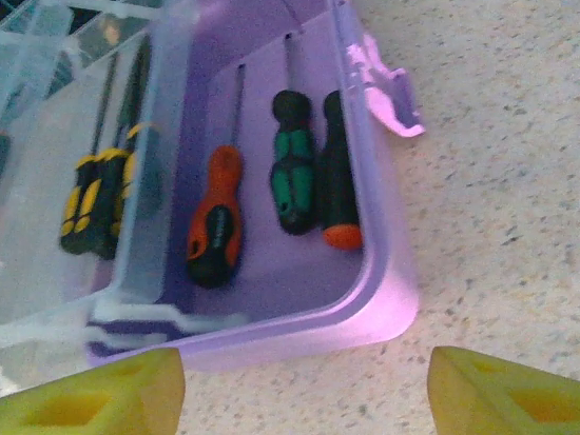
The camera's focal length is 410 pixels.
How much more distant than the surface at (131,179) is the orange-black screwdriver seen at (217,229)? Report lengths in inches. Roughly 2.5 inches.
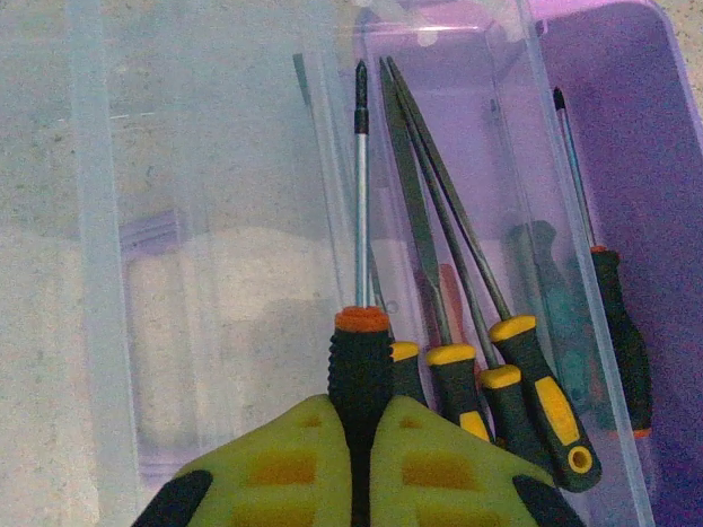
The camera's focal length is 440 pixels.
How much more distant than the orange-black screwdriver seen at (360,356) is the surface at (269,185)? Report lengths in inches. Roughly 5.9 inches.
